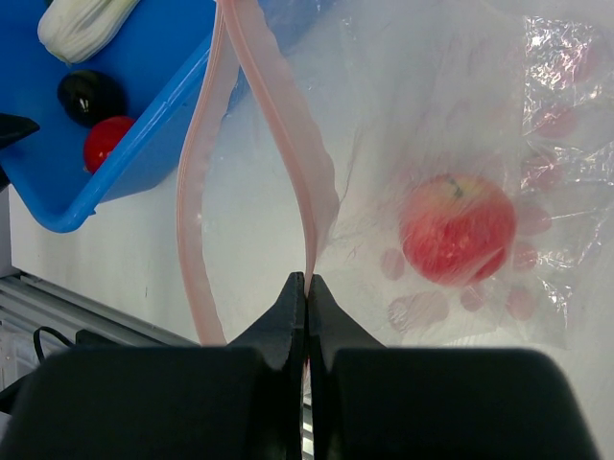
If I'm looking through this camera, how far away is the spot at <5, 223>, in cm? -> 58.6
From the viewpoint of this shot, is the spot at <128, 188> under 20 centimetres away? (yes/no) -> No.
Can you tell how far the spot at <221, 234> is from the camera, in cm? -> 42.7
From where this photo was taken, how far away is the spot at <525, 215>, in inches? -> 11.6
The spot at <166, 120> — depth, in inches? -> 11.3
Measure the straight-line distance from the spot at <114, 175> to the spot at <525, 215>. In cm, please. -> 33.6
